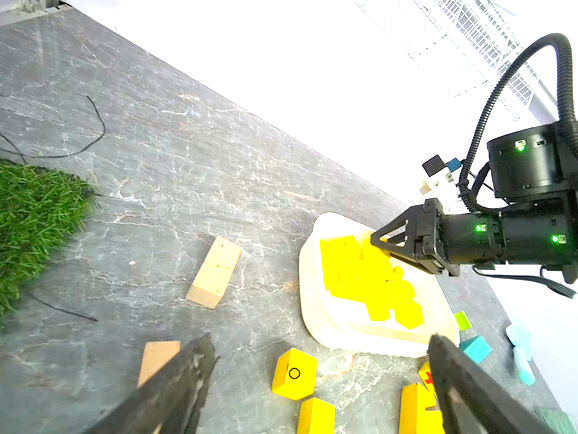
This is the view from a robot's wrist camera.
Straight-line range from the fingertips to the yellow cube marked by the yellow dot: 15.8 cm.
